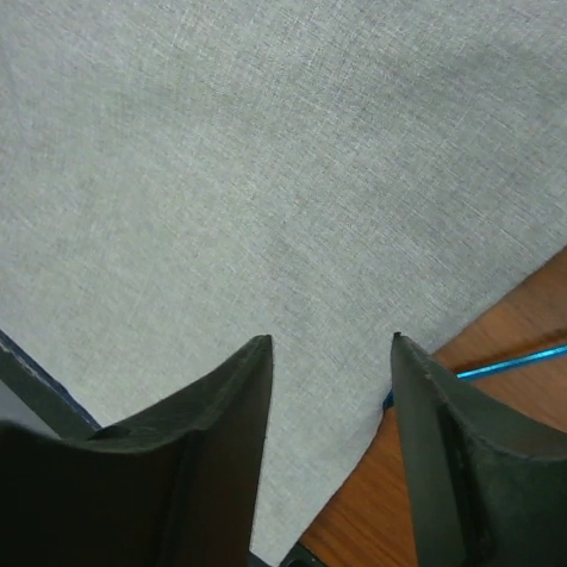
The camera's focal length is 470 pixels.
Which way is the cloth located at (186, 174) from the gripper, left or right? left
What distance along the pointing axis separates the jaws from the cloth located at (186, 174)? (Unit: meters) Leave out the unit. 0.143
